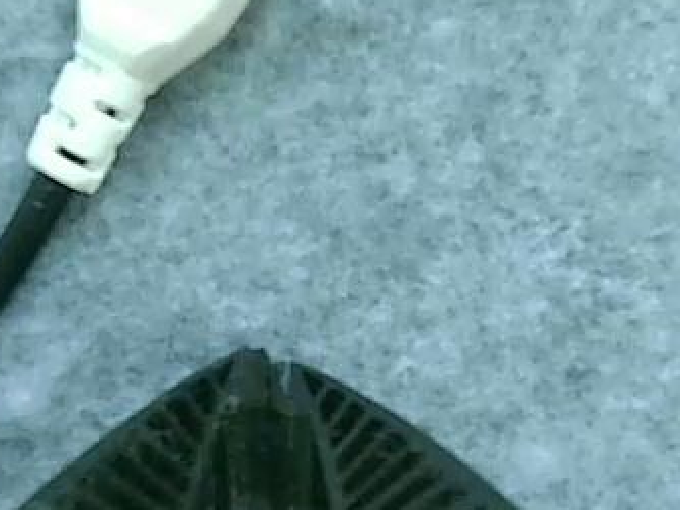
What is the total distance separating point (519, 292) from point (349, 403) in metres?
0.029

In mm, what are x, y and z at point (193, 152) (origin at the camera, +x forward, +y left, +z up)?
(120, 19, 14)

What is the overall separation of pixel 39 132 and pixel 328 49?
0.038 metres

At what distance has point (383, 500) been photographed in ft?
0.314

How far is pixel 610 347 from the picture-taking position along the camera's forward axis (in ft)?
0.399

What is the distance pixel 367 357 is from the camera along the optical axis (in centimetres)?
12.1

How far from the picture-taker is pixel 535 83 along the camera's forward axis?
12.1 centimetres

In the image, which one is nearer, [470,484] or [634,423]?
[470,484]

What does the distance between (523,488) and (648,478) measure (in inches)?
0.65

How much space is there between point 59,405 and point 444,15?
7.2 cm

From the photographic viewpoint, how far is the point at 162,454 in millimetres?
100

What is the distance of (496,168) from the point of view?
0.397 ft

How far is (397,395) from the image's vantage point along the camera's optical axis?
0.122m

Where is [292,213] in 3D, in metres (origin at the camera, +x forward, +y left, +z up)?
(0.120, 0.006, 0.006)

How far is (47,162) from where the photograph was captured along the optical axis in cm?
11.3

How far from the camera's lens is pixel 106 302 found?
0.120 meters

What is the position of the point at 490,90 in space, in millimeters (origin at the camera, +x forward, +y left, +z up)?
(121, -20, 22)

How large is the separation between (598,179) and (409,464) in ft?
0.155

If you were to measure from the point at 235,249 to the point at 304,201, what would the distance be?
0.011 meters

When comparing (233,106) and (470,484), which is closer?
(470,484)
